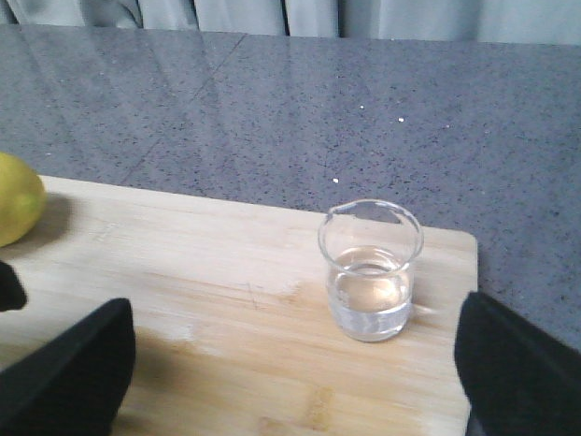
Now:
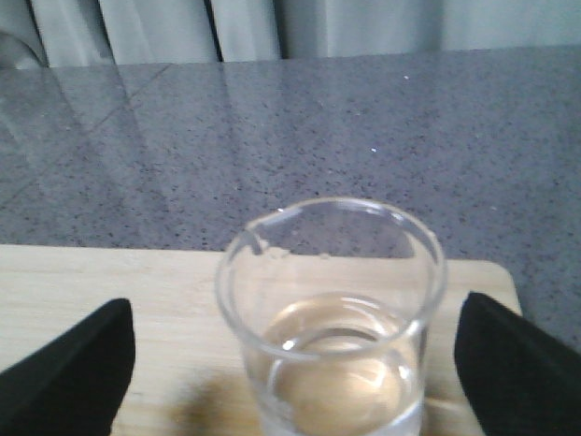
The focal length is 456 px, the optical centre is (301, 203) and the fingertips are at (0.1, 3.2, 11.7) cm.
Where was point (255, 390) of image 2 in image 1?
[329, 287]
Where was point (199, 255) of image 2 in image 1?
[285, 211]
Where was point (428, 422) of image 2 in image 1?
[412, 313]
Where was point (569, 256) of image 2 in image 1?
[523, 232]
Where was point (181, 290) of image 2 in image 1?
[277, 232]
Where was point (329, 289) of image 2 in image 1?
[368, 241]
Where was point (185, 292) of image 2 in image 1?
[280, 234]
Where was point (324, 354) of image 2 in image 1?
[364, 274]
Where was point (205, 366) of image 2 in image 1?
[294, 276]
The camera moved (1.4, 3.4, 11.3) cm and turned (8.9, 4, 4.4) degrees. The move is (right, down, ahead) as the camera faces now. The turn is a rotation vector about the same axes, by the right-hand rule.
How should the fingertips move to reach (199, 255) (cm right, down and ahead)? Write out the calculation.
Same point in image 1: (285, 211)
Lens distortion: small
With the camera's turn undone = (285, 211) rotated by (-8.9, -4, -4.4) degrees = (256, 285)
Parallax in x = 256 - 199 = 57 px
Pixels from centre = 256 - 301 = -45 px
Depth = (focal length * move right - pixels from centre * move ahead) / parallax = (456 * 1.4 - (-45) * 11.3) / 57 = (638.4 - (-508.5)) / 57 = 1146.9 / 57 = 20.1 cm
Right of the camera = (x - centre x) * depth / focal length = (199 - 301) * 20.1 / 456 = -4.5 cm
Down from the camera = (y - centre y) * depth / focal length = (255 - 203) * 20.1 / 456 = 2.3 cm
Offset = (right, down, depth) - fingertips = (-4.5, 2.3, 20.1) - (0.1, 3.2, 11.7) = (-4.6, -0.9, 8.4) cm
Is that point where the fingertips would close? no
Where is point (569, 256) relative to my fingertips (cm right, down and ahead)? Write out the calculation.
Same point in image 1: (523, 232)
Lens distortion: small
With the camera's turn undone = (523, 232) rotated by (-8.9, -4, -4.4) degrees = (493, 286)
Parallax in x = 493 - 569 = -76 px
Pixels from centre = 493 - 301 = 192 px
Depth = (focal length * move right - pixels from centre * move ahead) / parallax = (456 * 1.4 - 192 * 11.3) / (-76) = (638.4 - 2169.6) / (-76) = -1531.2 / (-76) = 20.1 cm
Right of the camera = (x - centre x) * depth / focal length = (569 - 301) * 20.1 / 456 = 11.8 cm
Down from the camera = (y - centre y) * depth / focal length = (256 - 203) * 20.1 / 456 = 2.3 cm
Offset = (right, down, depth) - fingertips = (11.8, 2.3, 20.1) - (0.1, 3.2, 11.7) = (11.7, -0.9, 8.4) cm
Is that point where the fingertips would close? no
